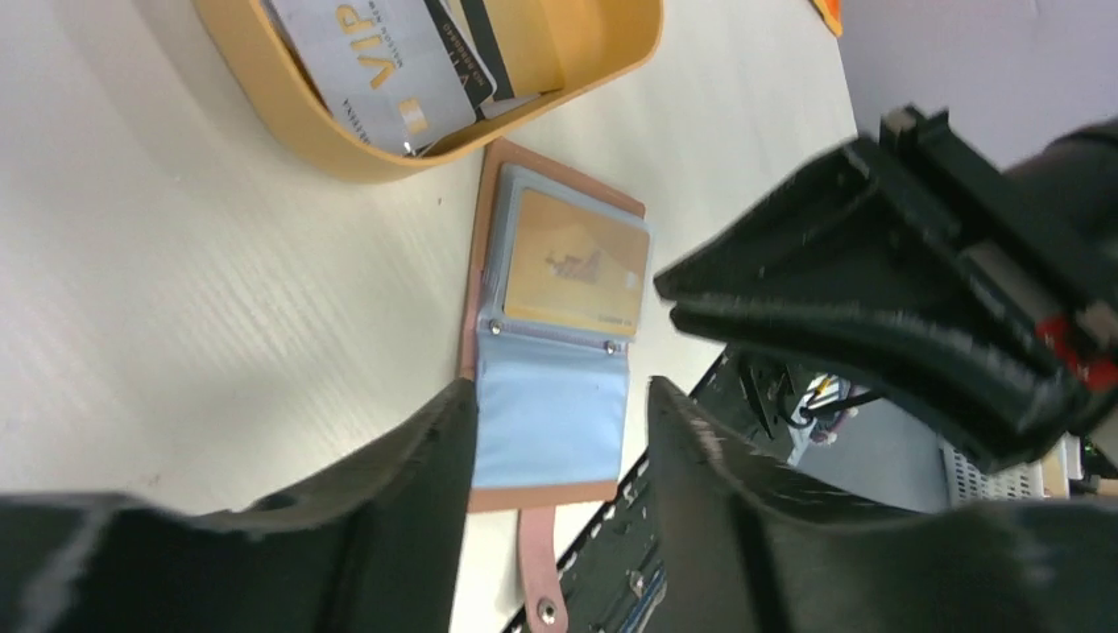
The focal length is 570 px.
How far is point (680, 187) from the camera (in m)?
0.349
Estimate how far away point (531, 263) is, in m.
0.243
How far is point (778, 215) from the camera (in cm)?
19.4
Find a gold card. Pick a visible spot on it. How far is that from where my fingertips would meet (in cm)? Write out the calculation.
Where the fingertips would meet: pixel (560, 389), depth ≈ 14.9 cm
Gold card: pixel (580, 251), depth ≈ 26.2 cm
Forward = object depth − fingertip depth = 26.2 − 14.9 = 11.3 cm
Right of the fingertips ≈ 0.8 cm
Down from the fingertips ≈ -4.9 cm
Straight-line distance = √(forward² + right² + down²) = √(11.3² + 0.8² + (-4.9)²) = 12.3 cm
